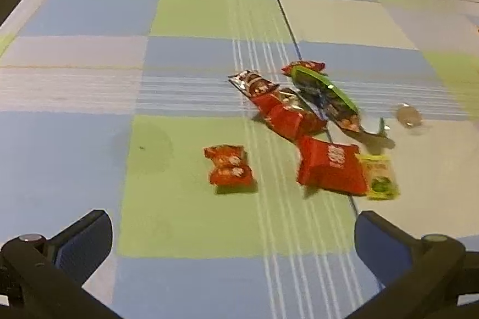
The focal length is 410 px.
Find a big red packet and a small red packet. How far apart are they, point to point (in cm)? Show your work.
Big red packet: at (330, 166), depth ≈ 30.4 cm
Small red packet: at (229, 167), depth ≈ 30.5 cm
Difference in the image plane ≈ 7.6 cm
Depth difference = 30.5 - 30.4 = 0.1 cm
Straight-line distance = √(difference in the image plane² + depth difference²) = √(7.6² + 0.1²) = 7.6 cm
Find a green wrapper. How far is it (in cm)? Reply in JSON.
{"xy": [324, 93], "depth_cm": 37.5}
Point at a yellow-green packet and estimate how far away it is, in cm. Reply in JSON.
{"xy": [377, 175], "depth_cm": 31.2}
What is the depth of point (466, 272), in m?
0.08
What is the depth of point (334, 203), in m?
0.30
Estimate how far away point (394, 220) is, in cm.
29.2
